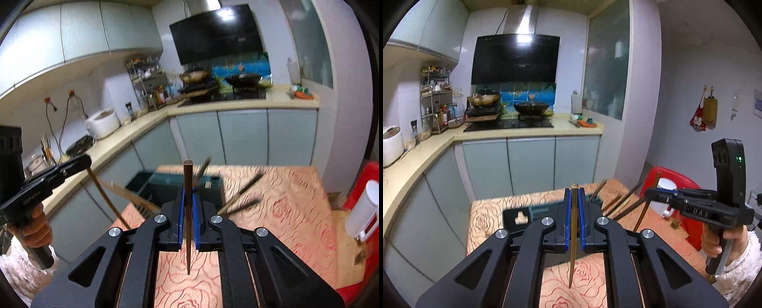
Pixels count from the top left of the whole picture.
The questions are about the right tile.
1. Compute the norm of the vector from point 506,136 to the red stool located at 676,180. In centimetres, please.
119.4
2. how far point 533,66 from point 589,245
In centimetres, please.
147.0
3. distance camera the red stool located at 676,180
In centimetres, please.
76.1
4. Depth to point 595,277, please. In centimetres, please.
26.4
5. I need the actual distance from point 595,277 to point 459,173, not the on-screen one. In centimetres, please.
117.5
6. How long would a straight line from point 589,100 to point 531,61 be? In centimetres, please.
70.7
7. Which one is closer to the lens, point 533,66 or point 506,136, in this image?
point 506,136
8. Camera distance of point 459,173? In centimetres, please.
91.9
